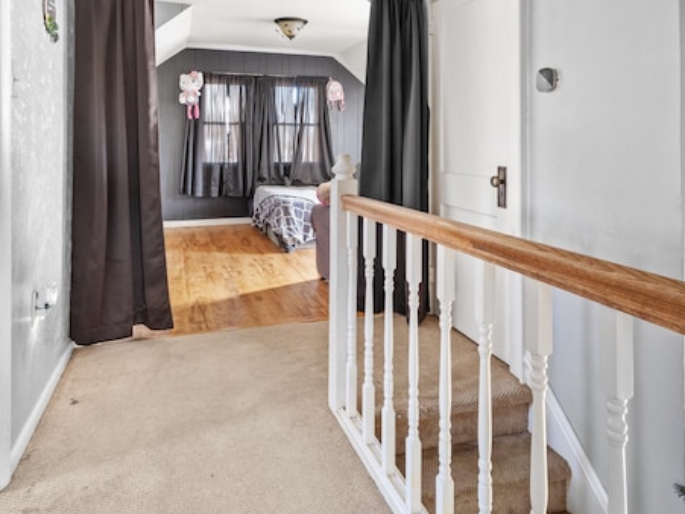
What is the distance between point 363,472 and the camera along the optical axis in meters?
1.82

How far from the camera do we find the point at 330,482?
1769mm

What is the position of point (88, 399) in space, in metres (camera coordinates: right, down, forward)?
(-1.04, 0.58, 2.29)

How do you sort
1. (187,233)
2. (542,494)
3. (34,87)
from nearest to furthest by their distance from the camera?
(542,494) < (34,87) < (187,233)

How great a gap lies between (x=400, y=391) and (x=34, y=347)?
142 cm

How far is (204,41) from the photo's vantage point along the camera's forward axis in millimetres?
7160

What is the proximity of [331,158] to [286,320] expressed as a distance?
16.6 feet

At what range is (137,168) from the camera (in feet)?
9.51

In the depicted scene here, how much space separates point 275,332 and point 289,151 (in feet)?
17.3

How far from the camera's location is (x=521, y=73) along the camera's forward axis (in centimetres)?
250

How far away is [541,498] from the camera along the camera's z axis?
105 cm

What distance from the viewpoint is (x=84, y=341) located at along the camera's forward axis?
9.21 feet

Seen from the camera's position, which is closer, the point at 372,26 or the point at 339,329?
the point at 339,329

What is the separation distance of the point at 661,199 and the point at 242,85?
672cm

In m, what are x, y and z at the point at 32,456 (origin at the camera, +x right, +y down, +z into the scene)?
(-1.03, 0.66, 1.85)

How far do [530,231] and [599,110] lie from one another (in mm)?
595

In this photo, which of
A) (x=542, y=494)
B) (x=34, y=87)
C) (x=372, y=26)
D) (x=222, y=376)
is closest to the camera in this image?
(x=542, y=494)

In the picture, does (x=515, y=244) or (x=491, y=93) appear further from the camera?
(x=491, y=93)

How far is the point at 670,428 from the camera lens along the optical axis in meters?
1.92

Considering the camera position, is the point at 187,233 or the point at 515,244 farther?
the point at 187,233

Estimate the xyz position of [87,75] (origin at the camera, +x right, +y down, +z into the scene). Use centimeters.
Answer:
(-123, -87, 267)

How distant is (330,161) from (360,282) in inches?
199

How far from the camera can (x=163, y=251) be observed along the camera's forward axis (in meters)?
3.00
